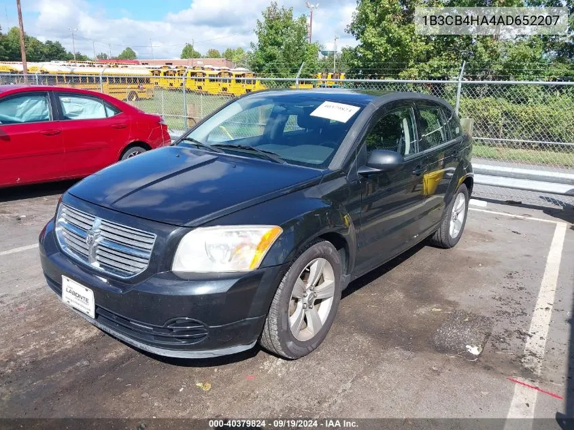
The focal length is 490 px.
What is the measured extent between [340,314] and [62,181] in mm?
5625

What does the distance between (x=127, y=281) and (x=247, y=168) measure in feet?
3.80

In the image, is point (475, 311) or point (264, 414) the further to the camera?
point (475, 311)

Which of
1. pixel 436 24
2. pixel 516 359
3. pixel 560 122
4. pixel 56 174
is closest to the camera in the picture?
pixel 516 359

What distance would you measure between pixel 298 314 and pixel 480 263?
114 inches

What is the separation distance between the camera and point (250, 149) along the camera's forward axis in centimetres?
380

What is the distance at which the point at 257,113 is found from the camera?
437 centimetres

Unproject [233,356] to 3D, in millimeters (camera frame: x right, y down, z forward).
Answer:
(-351, 935, 3240)

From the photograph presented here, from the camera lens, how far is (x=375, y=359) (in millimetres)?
3268

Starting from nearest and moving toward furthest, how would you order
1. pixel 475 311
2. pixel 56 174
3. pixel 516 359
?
pixel 516 359
pixel 475 311
pixel 56 174

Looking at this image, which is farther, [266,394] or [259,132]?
[259,132]

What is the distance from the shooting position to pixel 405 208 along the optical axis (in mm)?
4161

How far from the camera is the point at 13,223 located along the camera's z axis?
6.00 metres

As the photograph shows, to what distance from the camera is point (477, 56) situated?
20.8 metres

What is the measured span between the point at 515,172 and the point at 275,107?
17.3 feet

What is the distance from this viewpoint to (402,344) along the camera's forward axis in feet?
11.4

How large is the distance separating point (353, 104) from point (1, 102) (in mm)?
5026

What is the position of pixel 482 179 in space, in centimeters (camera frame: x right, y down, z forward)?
(320, -58, 805)

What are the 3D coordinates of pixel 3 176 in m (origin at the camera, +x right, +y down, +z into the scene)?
(-3.74, -0.51, 6.47)

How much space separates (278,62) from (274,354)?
1165 inches

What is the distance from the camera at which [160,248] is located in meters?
2.64

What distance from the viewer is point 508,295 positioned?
4396 mm

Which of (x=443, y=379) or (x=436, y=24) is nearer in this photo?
(x=443, y=379)
